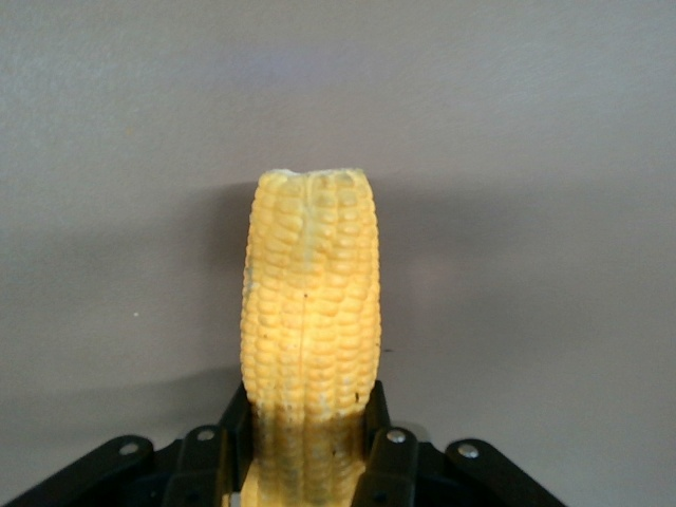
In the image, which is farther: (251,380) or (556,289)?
(556,289)

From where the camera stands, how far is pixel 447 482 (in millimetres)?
104

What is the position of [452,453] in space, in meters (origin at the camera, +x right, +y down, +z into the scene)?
(0.030, 0.053, 0.107)

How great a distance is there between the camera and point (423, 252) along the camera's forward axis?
17.5 cm

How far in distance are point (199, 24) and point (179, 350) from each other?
0.121m

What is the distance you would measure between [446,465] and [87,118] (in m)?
0.158

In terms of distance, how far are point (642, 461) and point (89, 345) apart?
290 mm

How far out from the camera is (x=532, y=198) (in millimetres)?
180

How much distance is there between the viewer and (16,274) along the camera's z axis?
0.146m

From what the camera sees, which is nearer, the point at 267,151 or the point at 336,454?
the point at 336,454

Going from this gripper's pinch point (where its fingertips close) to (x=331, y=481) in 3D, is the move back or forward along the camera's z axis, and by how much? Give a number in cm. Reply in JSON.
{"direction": "back", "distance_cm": 3.3}

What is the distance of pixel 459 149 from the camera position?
0.168 meters

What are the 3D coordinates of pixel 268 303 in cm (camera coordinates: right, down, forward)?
(-2.2, 1.5, 12.6)

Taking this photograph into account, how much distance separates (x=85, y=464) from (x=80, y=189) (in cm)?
9.1

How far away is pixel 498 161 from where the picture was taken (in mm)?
172

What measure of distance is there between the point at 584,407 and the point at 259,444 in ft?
0.572

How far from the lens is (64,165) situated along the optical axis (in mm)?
141

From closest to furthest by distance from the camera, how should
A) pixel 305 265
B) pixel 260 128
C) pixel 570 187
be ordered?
pixel 305 265 → pixel 260 128 → pixel 570 187

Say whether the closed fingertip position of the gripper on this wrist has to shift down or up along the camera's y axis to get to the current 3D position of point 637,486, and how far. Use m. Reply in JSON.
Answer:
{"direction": "down", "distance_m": 0.073}

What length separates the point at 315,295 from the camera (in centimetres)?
12.5

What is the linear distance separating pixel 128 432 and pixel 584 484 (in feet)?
0.777

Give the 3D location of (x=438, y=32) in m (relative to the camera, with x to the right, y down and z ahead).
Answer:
(0.038, -0.086, 0.156)

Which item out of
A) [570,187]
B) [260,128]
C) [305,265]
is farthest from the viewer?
[570,187]

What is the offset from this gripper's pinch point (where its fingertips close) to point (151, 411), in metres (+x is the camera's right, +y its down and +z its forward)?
(-0.067, 0.005, 0.003)

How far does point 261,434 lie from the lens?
133mm

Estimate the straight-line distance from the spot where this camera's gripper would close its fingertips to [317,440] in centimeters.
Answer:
3.5

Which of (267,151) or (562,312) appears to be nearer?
(267,151)
